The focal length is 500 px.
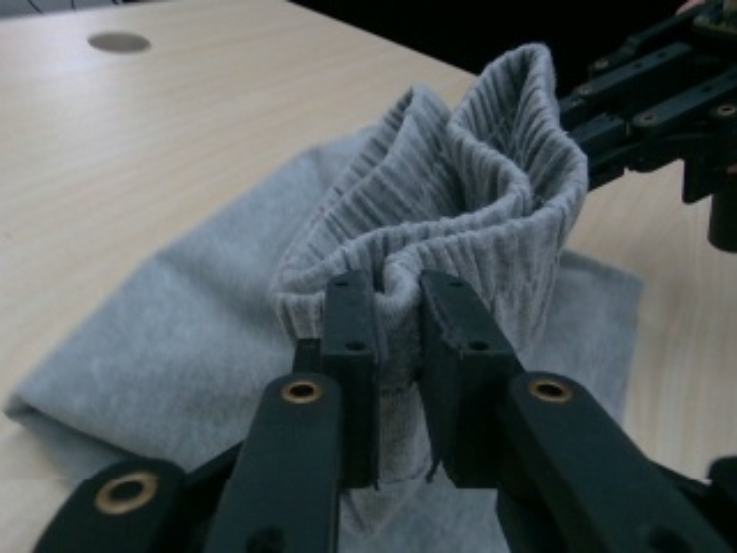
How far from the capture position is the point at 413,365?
100 mm

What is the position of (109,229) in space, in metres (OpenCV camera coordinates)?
(-0.131, -0.024, 0.248)

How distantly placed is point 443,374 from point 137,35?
18.88 inches

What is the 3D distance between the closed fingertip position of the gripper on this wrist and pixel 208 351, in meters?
0.081

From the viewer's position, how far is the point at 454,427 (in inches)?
3.00

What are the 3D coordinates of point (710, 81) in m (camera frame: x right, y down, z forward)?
(0.126, -0.072, 0.186)

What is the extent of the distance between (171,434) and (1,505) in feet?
0.179

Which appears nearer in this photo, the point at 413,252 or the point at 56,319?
the point at 413,252

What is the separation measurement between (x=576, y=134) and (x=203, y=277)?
0.480 feet

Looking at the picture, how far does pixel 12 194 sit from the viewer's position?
0.252 meters

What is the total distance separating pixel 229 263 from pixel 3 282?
0.108 meters

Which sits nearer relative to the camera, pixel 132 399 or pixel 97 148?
pixel 132 399

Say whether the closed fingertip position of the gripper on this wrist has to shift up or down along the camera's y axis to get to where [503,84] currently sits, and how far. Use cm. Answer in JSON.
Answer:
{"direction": "up", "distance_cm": 7.7}

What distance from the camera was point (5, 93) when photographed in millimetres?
324

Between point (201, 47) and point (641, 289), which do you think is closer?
point (641, 289)

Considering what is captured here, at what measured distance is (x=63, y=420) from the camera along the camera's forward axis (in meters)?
0.157

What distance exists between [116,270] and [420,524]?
0.559ft

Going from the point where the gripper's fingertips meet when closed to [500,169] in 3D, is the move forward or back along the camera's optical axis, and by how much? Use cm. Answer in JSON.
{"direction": "forward", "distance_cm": 3.5}

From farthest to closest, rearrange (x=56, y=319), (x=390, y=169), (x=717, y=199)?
(x=717, y=199), (x=56, y=319), (x=390, y=169)

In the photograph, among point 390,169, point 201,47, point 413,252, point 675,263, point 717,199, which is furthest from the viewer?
point 201,47

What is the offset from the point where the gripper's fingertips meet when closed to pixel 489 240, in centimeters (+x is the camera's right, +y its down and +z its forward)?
(2.2, -1.6, 0.4)

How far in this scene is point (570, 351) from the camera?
24.6cm

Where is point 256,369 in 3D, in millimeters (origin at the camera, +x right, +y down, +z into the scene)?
(-37, 31, 166)

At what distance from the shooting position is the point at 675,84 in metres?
0.211

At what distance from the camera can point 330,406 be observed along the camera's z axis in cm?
6.4

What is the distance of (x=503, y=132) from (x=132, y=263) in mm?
175

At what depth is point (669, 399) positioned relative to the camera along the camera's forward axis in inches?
9.30
